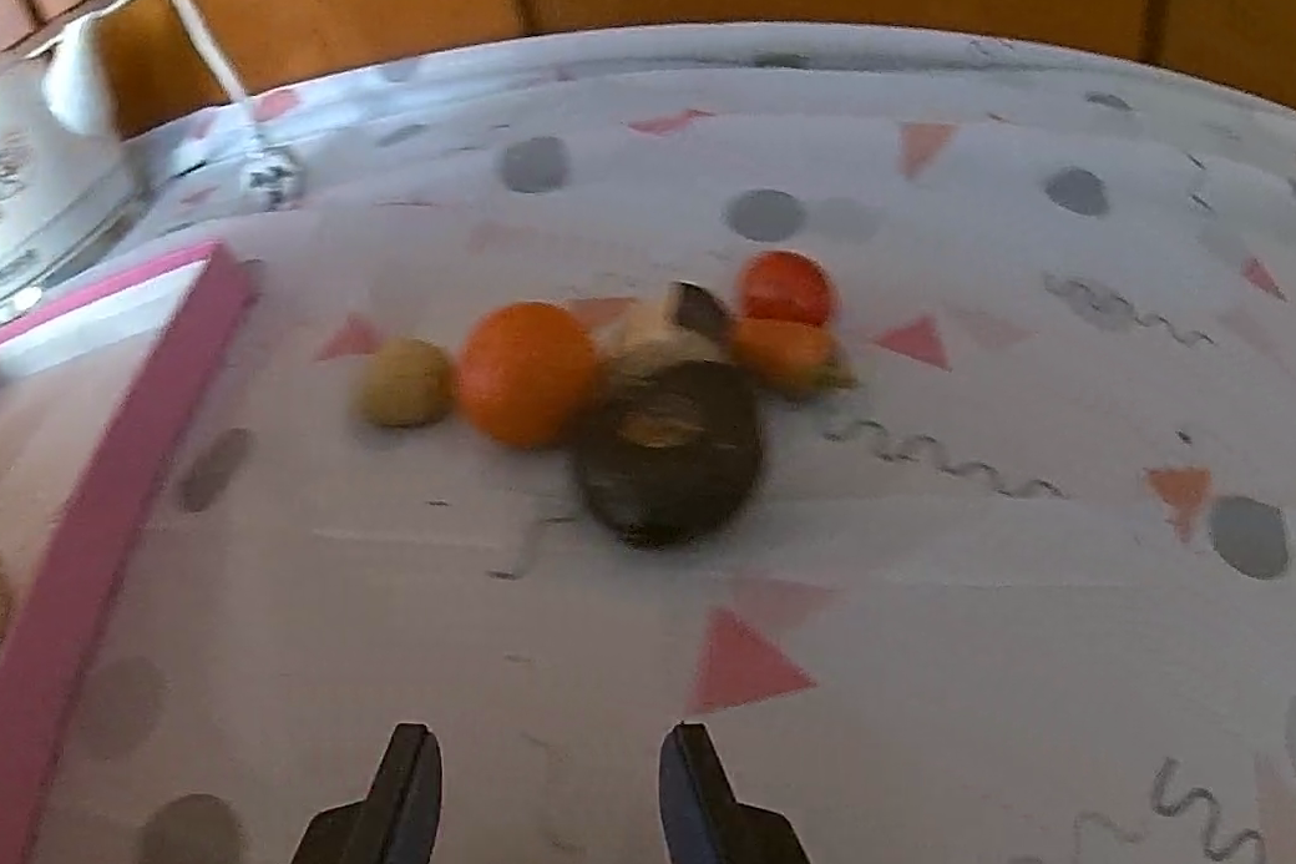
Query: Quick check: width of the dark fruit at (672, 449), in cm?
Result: 4.4 centimetres
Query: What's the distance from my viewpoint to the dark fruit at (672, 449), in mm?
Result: 169 millimetres
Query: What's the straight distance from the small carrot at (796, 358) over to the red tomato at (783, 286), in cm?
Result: 3.0 centimetres
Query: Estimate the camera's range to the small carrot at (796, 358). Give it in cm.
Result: 19.5 centimetres
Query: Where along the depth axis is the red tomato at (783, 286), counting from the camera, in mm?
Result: 210 millimetres
